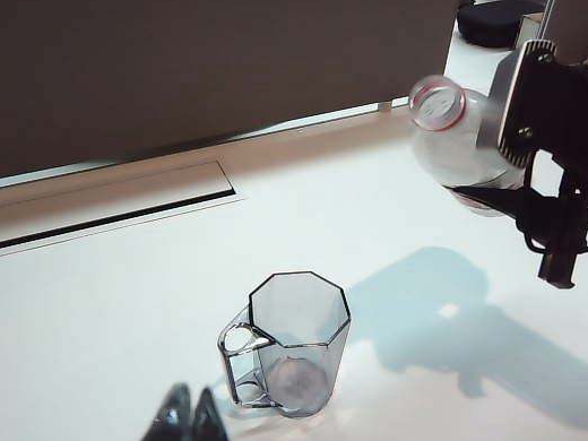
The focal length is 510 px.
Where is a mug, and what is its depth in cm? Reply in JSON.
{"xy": [295, 319], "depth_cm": 45.1}
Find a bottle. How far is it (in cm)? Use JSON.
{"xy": [446, 110], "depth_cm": 31.5}
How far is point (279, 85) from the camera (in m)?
0.766
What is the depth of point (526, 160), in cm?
30.3
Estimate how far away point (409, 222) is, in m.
0.639
